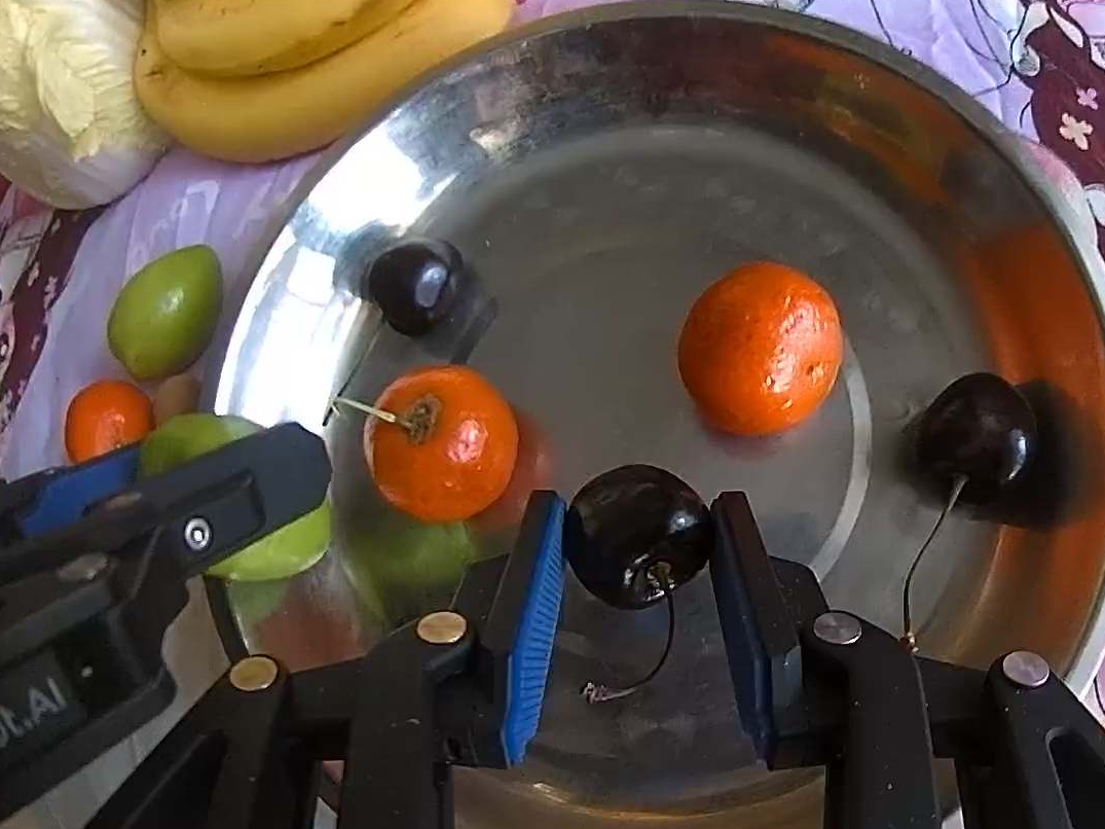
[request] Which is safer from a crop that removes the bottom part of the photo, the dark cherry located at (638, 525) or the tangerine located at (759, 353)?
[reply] the tangerine
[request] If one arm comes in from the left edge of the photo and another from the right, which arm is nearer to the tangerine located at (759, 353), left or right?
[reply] right
